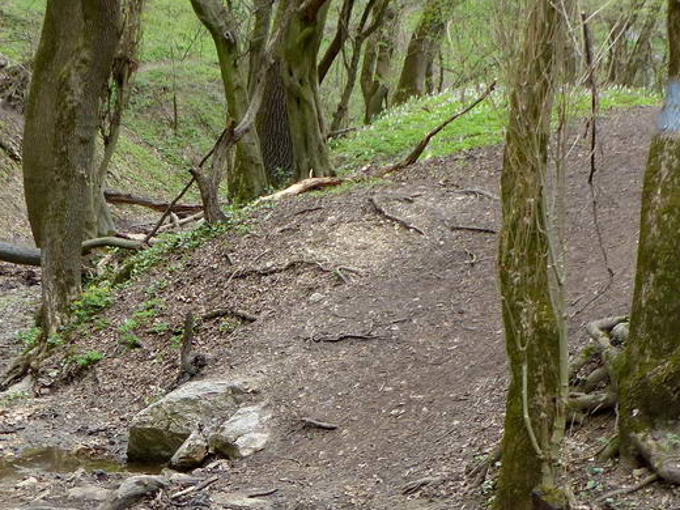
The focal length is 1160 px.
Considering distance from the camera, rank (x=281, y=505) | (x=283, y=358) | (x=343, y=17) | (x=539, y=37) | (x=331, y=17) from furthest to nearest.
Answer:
(x=331, y=17), (x=343, y=17), (x=283, y=358), (x=281, y=505), (x=539, y=37)

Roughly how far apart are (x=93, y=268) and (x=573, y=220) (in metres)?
5.15

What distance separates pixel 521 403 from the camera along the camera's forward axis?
6466 millimetres

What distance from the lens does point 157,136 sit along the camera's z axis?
33117mm

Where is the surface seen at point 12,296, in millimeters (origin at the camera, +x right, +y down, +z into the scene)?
(-4599, 567, 15924)

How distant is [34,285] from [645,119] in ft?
28.9

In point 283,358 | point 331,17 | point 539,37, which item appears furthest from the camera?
point 331,17

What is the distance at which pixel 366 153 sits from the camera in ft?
54.0

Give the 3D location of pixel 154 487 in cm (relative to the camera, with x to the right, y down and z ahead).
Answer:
(-129, 162, 793)

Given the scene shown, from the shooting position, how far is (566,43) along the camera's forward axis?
5967 mm

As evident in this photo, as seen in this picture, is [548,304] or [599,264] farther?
[599,264]

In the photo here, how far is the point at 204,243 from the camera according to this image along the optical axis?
41.5ft

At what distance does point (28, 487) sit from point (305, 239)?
4.65 metres

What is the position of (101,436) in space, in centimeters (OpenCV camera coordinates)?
(-205, 156, 977)

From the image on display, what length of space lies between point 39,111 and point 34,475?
174 inches

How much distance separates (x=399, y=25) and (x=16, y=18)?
13.0 meters

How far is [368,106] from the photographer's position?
2544 cm

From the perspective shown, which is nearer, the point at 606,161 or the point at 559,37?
the point at 559,37

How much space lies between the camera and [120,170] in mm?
27887

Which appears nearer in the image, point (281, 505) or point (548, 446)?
point (548, 446)

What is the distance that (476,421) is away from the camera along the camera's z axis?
8.35m

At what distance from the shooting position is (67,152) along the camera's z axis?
38.3 feet

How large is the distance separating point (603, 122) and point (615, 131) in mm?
372
